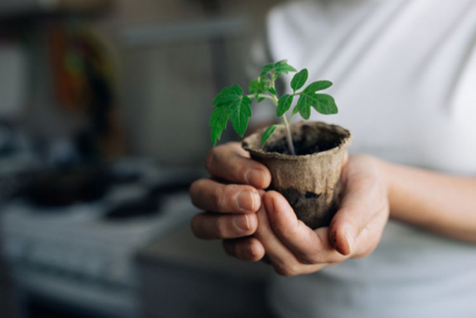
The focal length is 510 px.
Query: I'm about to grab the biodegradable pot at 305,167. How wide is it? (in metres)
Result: I'd estimate 0.062 m.
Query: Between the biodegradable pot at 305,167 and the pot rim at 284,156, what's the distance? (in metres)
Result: My estimate is 0.015 m.
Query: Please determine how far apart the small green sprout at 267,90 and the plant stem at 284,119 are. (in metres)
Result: About 0.020 m apart.
